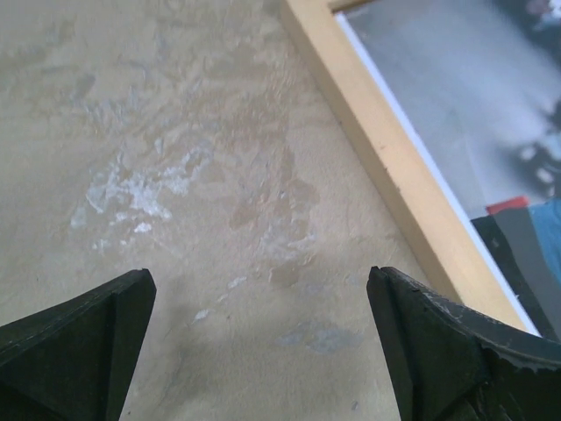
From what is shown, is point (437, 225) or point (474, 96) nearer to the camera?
point (437, 225)

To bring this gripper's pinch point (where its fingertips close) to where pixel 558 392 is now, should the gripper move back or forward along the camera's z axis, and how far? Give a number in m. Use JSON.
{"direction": "back", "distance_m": 0.095}

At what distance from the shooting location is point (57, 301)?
17.5cm

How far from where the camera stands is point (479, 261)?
0.572 feet

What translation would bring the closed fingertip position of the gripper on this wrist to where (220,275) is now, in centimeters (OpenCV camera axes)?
(-2.2, 0.5, 3.5)

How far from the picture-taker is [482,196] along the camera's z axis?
19.4cm

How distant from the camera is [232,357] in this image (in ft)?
0.561

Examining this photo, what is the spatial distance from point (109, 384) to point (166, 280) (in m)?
0.073

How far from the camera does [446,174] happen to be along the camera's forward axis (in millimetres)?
197

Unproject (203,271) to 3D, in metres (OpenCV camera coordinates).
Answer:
(-0.037, 0.030, 0.183)

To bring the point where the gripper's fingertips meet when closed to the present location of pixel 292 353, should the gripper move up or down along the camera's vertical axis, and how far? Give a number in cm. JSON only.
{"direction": "down", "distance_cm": 3.9}

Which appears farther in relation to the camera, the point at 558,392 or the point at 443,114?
the point at 443,114

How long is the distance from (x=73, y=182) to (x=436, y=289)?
0.629ft

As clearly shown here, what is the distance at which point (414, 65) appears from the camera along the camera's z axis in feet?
0.715

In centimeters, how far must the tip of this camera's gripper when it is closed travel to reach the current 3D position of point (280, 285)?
3.7

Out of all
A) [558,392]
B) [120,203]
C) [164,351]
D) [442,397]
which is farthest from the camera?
[120,203]

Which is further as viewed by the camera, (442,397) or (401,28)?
(401,28)

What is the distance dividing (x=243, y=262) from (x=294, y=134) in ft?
0.252

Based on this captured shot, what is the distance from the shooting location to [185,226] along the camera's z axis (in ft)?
0.623

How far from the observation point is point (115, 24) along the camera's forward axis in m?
0.229

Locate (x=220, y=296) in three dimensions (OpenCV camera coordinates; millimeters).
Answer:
(-29, 41, 180)

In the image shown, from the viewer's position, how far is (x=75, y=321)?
0.304 feet

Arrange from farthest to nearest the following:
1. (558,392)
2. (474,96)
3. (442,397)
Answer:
(474,96) > (442,397) > (558,392)

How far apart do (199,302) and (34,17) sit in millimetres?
201

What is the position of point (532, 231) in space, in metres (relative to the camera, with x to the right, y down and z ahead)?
(0.129, 0.011, 0.190)

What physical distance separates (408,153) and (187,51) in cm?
14.2

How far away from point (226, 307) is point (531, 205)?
0.165 meters
